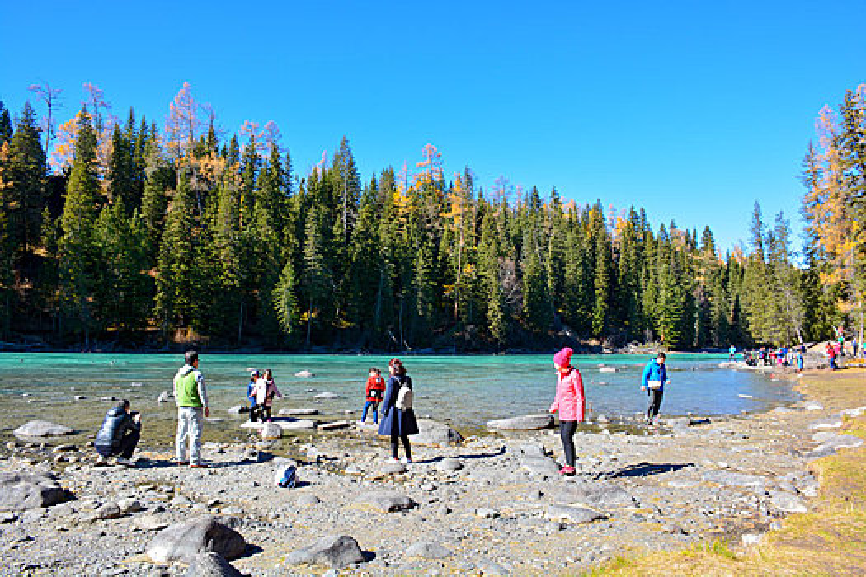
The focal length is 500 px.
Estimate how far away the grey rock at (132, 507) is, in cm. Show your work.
Edges: (119, 508), (142, 503)
Physical span ~ 34.0 cm
Span in the image = sqrt((142 - 119)**2 + (508 - 503)**2) = 24 px
Depth = focal length * physical span / span in the image = 500 * 34.0 / 24 = 708.3 cm
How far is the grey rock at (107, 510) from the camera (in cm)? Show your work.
Edges: (94, 513), (121, 510)
Physical span ~ 37.2 cm
Span in the image = sqrt((121 - 94)**2 + (513 - 510)**2) = 27 px
Depth = focal length * physical span / span in the image = 500 * 37.2 / 27 = 688.9 cm
